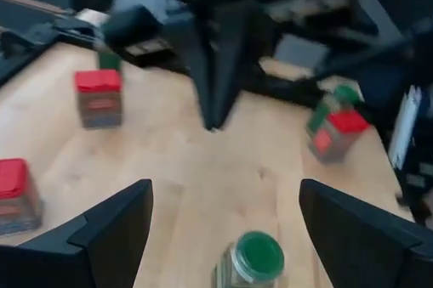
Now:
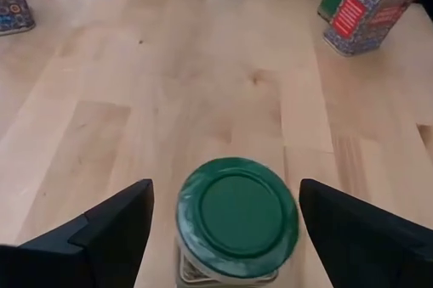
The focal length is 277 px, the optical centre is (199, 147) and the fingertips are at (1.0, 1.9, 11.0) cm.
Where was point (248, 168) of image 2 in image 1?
[260, 237]
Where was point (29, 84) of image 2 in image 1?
[121, 164]
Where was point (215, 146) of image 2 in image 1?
[235, 217]
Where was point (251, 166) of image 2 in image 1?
[261, 236]
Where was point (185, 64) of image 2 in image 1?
[218, 159]
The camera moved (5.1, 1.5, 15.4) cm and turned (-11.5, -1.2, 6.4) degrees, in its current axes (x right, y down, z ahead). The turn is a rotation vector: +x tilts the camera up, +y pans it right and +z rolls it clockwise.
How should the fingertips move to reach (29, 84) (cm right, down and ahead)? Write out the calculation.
Same point in image 1: (121, 164)
Lens distortion: small
With the camera's turn undone = (121, 164) rotated by (11.5, 1.2, -6.4) degrees = (126, 117)
Shift in x = 126 - 29 = 97 px
Pixels from centre = 126 - 199 = -73 px
Depth = (focal length · move right - pixels from centre · move ahead) / shift = (277 · 5.1 - (-73) · 15.4) / 97 = (1412.7 - (-1124.2)) / 97 = 2536.9 / 97 = 26.2 cm
Right of the camera ≈ -16.4 cm
Down from the camera ≈ -6.0 cm
Offset = (right, down, depth) - fingertips = (-16.4, -6.0, 26.2) - (1.0, 1.9, 11.0) = (-17.4, -7.9, 15.2) cm
Would the fingertips close on that exact spot? no
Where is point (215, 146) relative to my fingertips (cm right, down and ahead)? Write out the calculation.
Same point in image 1: (235, 217)
Lens distortion: small
With the camera's turn undone = (235, 217) rotated by (11.5, 1.2, -6.4) degrees = (244, 156)
Shift in x = 244 - 215 = 29 px
Pixels from centre = 244 - 199 = 45 px
Depth = (focal length · move right - pixels from centre · move ahead) / shift = (277 · 5.1 - 45 · 15.4) / 29 = (1412.7 - 693) / 29 = 719.7 / 29 = 24.8 cm
Right of the camera = (x - centre x) · depth / focal length = (215 - 199) · 24.8 / 277 = 1.4 cm
Down from the camera = (y - centre y) · depth / focal length = (146 - 147) · 24.8 / 277 = -0.1 cm
Offset = (right, down, depth) - fingertips = (1.4, -0.1, 24.8) - (1.0, 1.9, 11.0) = (0.4, -2.0, 13.8) cm
Would the fingertips close on that exact spot? no
